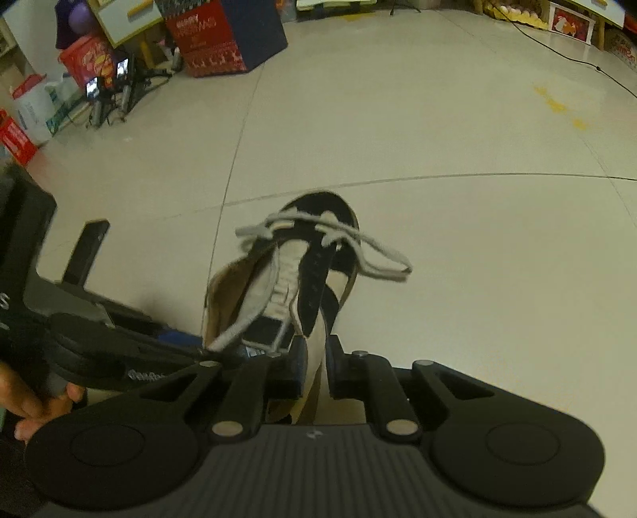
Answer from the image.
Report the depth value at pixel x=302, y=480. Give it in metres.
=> Approx. 0.042 m
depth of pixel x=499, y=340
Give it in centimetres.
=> Approx. 22.9 cm
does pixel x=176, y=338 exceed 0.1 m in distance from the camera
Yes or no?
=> Yes
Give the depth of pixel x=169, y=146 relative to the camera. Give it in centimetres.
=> Approx. 49.2 cm
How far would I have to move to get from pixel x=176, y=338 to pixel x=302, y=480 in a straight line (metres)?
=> Approx. 0.181 m
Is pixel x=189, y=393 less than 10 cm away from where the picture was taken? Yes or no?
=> Yes
